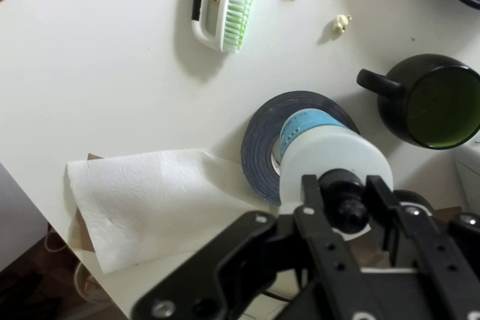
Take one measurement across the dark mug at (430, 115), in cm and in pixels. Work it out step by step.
Real span ≈ 10.6 cm
Opposite edges: (414, 56), (439, 149)
Span in pixels = √((439 - 414)² + (149 - 56)²) = 96 px
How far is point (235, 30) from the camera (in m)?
0.38
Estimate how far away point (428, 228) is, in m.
0.11
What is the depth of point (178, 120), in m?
0.45
